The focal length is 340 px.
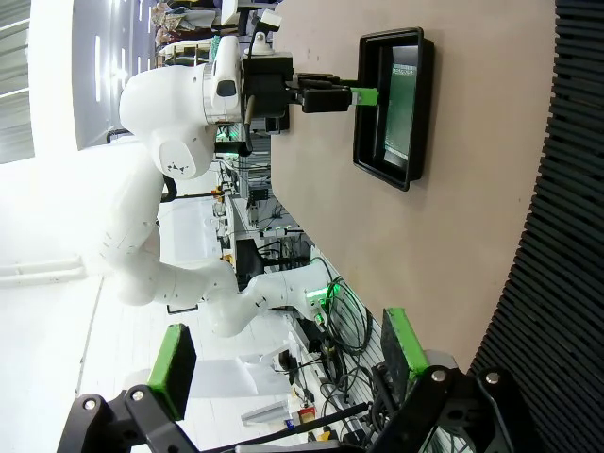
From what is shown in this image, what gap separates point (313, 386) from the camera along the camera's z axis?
1.193 metres

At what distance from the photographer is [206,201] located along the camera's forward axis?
2780mm

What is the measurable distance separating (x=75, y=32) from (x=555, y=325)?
4652 millimetres

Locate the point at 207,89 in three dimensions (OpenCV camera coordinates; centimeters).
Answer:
(-11.9, -17.9, 38.3)

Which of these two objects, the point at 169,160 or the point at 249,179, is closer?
the point at 169,160

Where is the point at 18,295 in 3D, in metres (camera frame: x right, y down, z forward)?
(-3.881, 0.823, 3.435)

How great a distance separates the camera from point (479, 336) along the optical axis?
321mm

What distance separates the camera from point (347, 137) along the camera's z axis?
56.0cm

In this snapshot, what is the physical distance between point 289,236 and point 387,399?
2578 mm

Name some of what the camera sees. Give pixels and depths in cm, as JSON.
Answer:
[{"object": "ribbed black rack", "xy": [566, 235], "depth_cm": 20.0}, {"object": "tan table", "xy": [472, 179], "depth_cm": 31.5}, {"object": "green board", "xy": [402, 109], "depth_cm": 40.6}]

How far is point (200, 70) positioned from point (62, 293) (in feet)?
15.029

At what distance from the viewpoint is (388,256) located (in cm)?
48.7

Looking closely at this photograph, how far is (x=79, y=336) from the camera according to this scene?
3.130m

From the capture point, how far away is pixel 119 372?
2.861 meters

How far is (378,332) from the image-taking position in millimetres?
820

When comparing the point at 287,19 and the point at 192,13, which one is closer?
the point at 287,19

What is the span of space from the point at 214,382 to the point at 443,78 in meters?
1.152

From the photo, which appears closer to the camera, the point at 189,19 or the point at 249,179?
the point at 249,179
